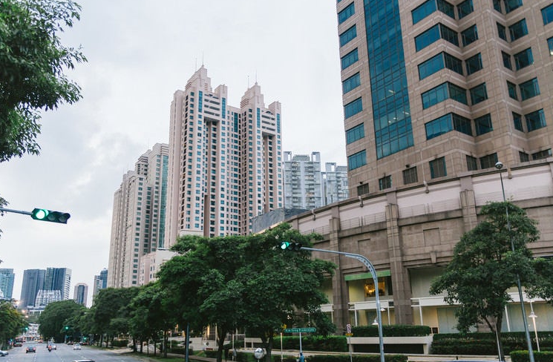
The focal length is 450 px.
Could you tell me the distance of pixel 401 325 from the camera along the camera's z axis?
141 feet

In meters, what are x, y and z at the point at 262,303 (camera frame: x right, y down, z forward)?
(-1.09, 9.49, 34.98)

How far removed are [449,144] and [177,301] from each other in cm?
3514

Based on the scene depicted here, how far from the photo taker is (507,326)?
41283mm

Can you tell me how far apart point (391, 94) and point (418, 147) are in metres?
9.10

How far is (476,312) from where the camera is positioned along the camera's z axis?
1016 inches

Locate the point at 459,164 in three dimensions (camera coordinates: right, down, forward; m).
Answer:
(21.17, -1.93, 51.89)

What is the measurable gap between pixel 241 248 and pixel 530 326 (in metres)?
27.0

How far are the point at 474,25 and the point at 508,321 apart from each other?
36928 millimetres

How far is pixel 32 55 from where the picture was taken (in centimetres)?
1185

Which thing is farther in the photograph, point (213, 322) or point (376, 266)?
point (376, 266)

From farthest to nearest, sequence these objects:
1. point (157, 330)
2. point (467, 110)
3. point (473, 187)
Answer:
1. point (157, 330)
2. point (467, 110)
3. point (473, 187)

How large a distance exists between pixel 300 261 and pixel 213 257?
839 centimetres

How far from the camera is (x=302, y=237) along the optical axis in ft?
123

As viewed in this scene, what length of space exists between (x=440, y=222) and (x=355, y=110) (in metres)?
25.5

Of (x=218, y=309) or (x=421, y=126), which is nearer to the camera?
(x=218, y=309)

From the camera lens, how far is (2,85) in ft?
39.3

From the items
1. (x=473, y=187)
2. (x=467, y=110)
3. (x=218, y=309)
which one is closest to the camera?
(x=218, y=309)

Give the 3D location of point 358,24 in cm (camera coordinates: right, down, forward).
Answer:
(1229, -2362, 6792)

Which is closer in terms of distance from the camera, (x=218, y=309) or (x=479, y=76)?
(x=218, y=309)

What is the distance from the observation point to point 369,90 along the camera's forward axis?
209 ft

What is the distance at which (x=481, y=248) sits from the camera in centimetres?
2663

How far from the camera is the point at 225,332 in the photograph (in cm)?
4223
